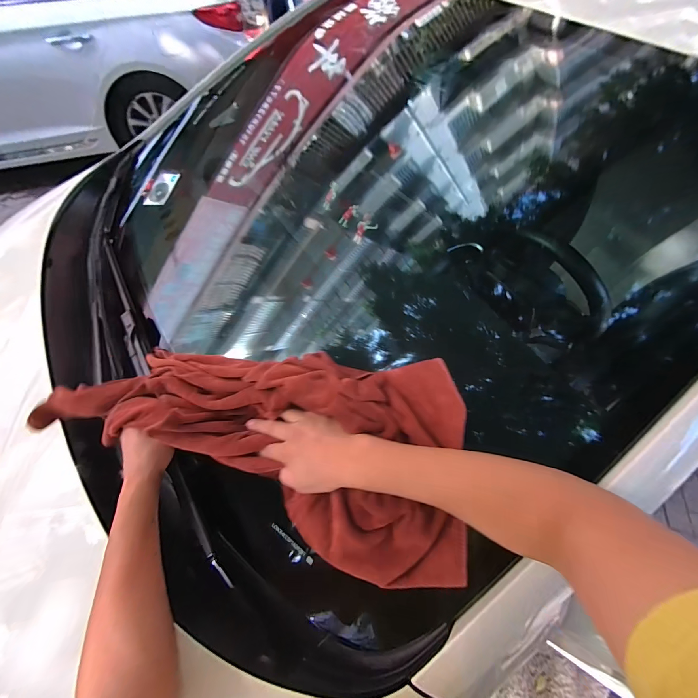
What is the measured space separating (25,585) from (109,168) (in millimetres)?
1189

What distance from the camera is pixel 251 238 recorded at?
6.869ft

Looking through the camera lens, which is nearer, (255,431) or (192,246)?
(255,431)

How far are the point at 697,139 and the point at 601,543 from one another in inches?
71.16

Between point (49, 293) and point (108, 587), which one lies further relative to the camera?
point (49, 293)

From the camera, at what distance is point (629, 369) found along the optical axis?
1416 millimetres

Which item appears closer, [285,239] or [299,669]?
[299,669]

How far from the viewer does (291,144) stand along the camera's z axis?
81.52 inches

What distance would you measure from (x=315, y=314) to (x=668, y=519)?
8.716ft

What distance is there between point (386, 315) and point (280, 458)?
2.476 m

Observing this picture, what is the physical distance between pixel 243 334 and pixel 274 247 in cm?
74.3

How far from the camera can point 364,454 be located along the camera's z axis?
1.192 feet

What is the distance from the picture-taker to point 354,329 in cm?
298.8

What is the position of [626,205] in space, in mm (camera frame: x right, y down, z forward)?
(1336, -690, 1494)

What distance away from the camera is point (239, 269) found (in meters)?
2.181

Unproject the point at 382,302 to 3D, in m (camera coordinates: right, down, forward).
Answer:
(0.296, -0.417, 2.780)

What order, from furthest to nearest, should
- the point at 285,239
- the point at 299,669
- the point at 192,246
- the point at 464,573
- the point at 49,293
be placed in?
1. the point at 285,239
2. the point at 192,246
3. the point at 49,293
4. the point at 299,669
5. the point at 464,573

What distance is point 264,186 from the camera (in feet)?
6.567

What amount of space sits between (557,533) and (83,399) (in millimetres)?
632

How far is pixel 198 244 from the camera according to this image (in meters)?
1.900

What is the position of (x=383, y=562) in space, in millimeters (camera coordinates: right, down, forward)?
(42, 258, 375)

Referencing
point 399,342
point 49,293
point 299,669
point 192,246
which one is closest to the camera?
point 299,669

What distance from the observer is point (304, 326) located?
2.878 meters
